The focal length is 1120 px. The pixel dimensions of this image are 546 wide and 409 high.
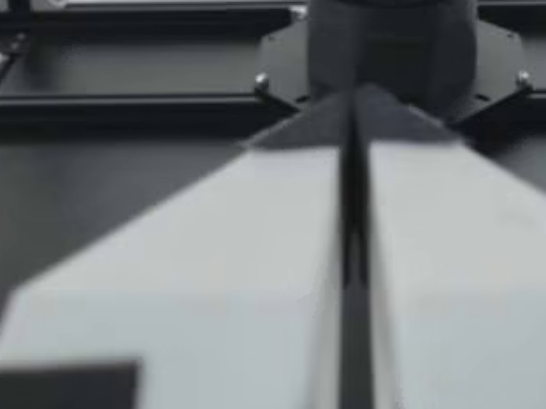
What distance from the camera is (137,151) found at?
0.726 metres

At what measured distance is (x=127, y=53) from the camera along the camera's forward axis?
872 mm

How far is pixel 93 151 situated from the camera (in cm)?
73.0

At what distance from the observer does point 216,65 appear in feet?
2.764

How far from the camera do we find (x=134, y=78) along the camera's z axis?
832mm

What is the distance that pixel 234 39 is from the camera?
88.4cm

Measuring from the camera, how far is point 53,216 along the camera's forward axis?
2.179 ft

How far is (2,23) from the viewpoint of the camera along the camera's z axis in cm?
89.8
